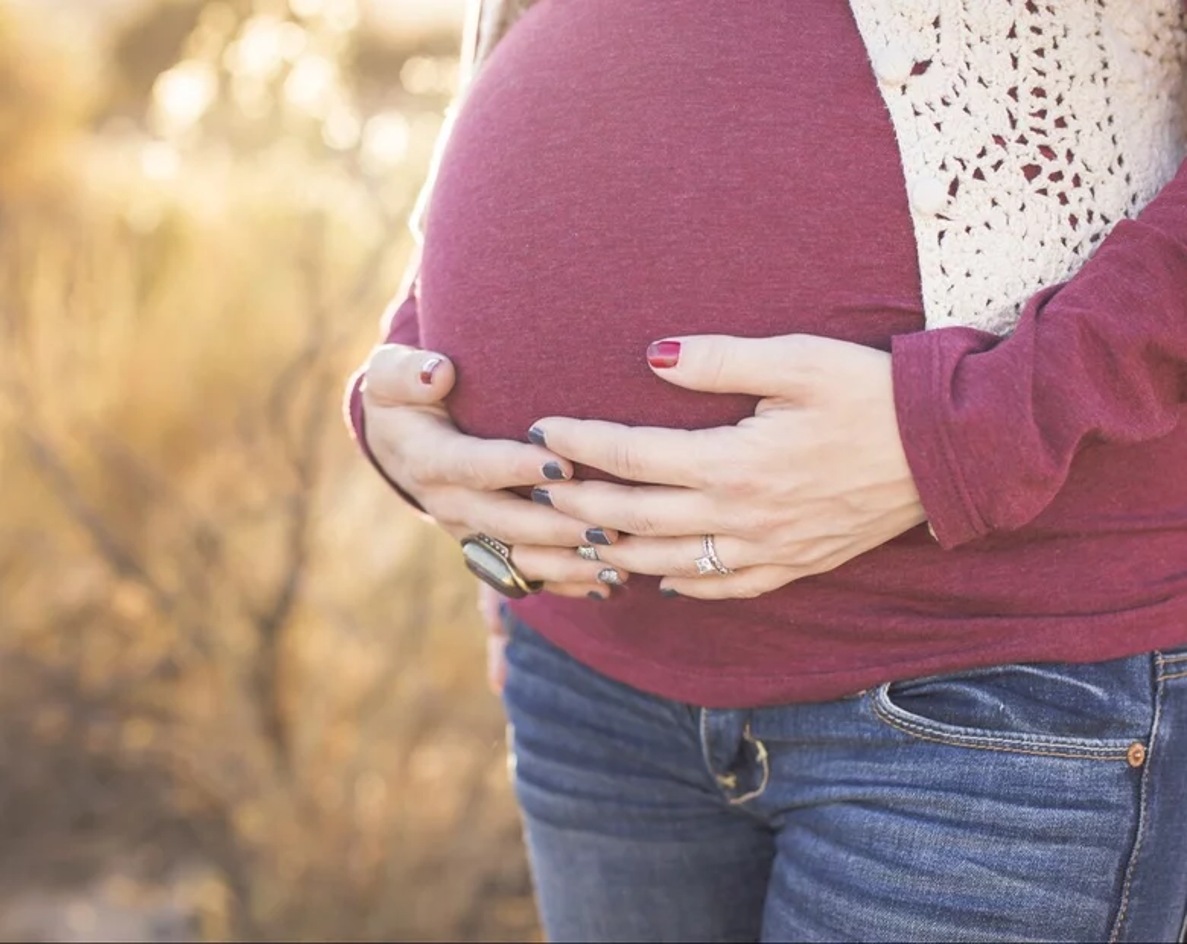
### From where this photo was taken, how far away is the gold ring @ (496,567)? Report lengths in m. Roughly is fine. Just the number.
0.90

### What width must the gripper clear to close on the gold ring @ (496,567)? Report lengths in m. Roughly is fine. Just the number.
0.02

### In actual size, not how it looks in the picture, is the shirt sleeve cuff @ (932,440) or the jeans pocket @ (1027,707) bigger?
jeans pocket

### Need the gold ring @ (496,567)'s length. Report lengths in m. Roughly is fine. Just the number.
0.04

